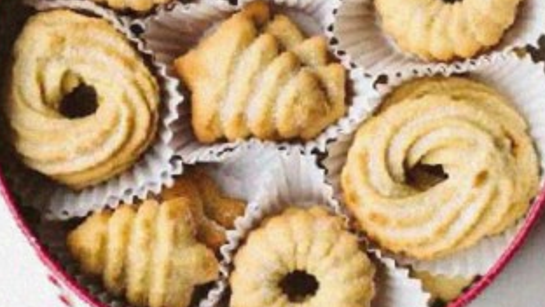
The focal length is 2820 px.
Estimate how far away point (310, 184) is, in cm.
90.7
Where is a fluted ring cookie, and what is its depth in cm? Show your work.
Position in the image: (441, 168)
Edges: (350, 210), (528, 128)
Span in the image = sqrt((528 - 350)^2 + (210 - 128)^2) = 196 px
Real span ≈ 6.2 cm
Distance from the camera = focal length * real span / span in the image = 2820 * 6.2 / 196 = 89.2 cm
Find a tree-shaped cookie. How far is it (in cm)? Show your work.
Position in the image: (262, 79)
Edges: (177, 72), (344, 88)
Span in the image = sqrt((344 - 177)^2 + (88 - 72)^2) = 168 px
Real span ≈ 5.3 cm
Distance from the camera = focal length * real span / span in the image = 2820 * 5.3 / 168 = 89.0 cm
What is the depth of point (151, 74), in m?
0.901
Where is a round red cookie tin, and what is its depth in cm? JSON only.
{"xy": [507, 68], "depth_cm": 90.1}
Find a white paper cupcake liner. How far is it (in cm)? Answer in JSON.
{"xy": [540, 129], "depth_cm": 89.3}
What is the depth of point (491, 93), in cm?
90.0
